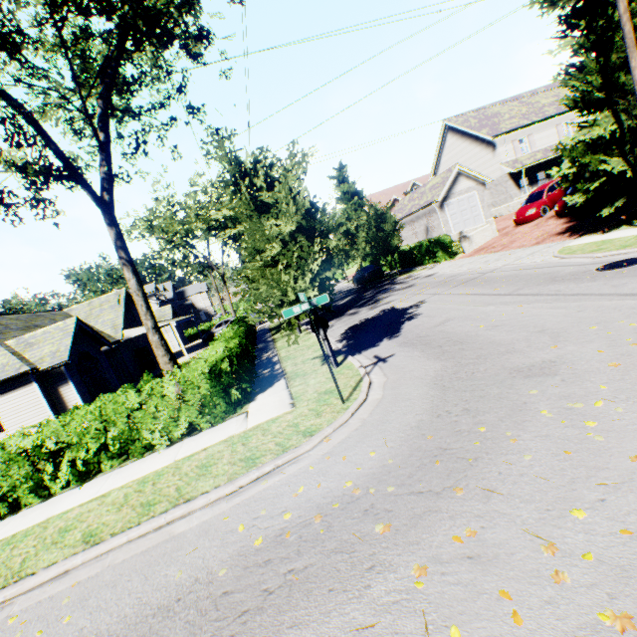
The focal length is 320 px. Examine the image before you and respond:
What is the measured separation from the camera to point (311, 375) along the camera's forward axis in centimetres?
935

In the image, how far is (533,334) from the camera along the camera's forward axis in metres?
6.66

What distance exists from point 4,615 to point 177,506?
2448 millimetres

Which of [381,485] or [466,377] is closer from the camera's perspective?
[381,485]

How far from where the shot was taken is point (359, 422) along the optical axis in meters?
5.85

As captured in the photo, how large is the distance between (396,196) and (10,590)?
59.0m

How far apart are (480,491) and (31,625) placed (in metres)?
5.84

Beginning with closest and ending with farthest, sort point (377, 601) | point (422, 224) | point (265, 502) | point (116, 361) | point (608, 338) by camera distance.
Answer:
point (377, 601)
point (265, 502)
point (608, 338)
point (116, 361)
point (422, 224)

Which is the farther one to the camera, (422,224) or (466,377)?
(422,224)

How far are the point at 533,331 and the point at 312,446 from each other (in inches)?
206

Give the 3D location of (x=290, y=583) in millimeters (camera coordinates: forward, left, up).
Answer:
(3273, 292, -2726)

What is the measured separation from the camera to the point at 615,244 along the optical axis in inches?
425

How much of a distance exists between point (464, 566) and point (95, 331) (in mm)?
22300

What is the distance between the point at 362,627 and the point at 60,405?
1955 centimetres

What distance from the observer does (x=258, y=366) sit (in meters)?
13.2

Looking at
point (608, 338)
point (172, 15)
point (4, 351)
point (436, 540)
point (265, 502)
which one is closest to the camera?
point (436, 540)

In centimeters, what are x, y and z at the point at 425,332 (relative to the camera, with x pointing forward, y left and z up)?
(957, -322, -43)

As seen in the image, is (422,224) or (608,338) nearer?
(608,338)

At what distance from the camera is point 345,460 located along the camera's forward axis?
4.90 meters

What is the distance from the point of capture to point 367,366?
8.57 metres

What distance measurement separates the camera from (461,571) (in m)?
2.75

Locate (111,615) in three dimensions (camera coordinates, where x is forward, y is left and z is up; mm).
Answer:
(3742, 2427, -3491)

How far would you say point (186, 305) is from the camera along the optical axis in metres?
67.5
